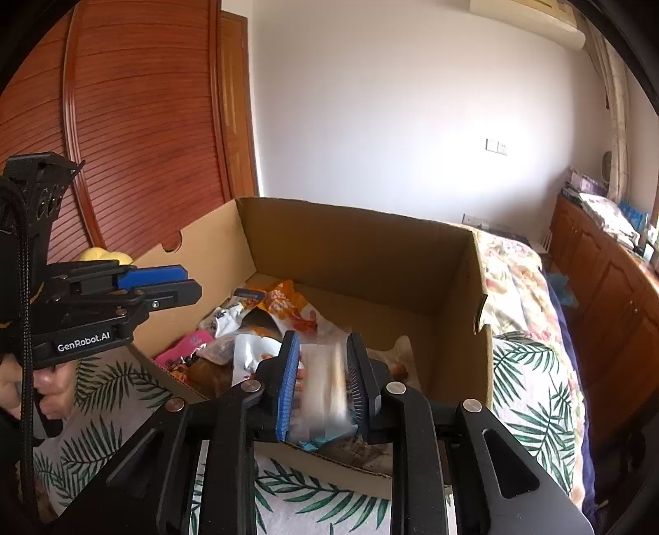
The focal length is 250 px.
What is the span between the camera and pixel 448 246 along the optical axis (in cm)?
23.8

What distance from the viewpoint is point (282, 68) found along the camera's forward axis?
58.73 inches

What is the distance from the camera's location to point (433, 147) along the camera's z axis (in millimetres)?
1485

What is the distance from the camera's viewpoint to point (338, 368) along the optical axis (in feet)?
0.36

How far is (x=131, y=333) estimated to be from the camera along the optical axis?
0.339 feet

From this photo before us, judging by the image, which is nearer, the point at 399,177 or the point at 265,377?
the point at 265,377

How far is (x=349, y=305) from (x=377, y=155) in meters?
1.67

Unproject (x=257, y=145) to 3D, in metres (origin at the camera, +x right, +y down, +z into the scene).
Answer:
(-0.578, -1.122, 1.979)

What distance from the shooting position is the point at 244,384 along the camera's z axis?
3.05 inches

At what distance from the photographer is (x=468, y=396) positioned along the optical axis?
4.36 inches

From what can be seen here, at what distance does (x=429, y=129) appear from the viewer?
1.42 meters

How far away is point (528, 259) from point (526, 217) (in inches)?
37.32

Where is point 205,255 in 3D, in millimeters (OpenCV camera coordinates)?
(-145, -21, 288)

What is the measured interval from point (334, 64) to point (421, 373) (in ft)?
6.43

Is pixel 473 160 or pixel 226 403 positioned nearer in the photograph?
pixel 226 403

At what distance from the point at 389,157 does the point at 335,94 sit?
618mm

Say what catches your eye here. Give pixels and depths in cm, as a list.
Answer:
- floral quilt (515,280): 74.9 cm
